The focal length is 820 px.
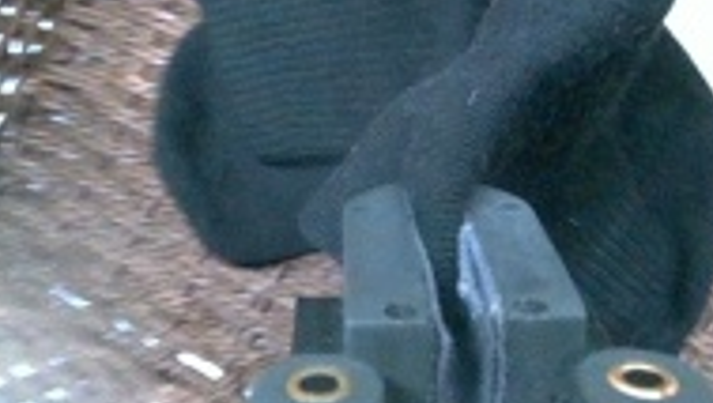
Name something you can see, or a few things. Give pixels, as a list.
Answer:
- black sock (541, 69)

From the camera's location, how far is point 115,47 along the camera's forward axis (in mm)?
290

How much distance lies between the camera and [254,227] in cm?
26.6

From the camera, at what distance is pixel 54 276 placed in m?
0.28

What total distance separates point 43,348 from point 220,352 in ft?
0.20

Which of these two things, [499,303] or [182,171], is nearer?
[499,303]

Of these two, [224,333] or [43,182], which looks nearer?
[224,333]

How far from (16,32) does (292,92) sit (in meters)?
0.10

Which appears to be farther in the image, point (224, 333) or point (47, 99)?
point (47, 99)

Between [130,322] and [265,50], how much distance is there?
4.05 inches

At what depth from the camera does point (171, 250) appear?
27.5cm

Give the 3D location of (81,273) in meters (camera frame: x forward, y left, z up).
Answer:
(0.280, 0.094, -0.025)

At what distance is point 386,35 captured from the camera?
9.15 inches

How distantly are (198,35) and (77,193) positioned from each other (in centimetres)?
7.2

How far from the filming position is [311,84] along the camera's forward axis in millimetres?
243

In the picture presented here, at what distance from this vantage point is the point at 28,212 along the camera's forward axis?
0.943 feet

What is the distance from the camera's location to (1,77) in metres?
0.27

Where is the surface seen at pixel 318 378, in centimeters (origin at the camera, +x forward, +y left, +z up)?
(7.4, 0.3, -1.6)
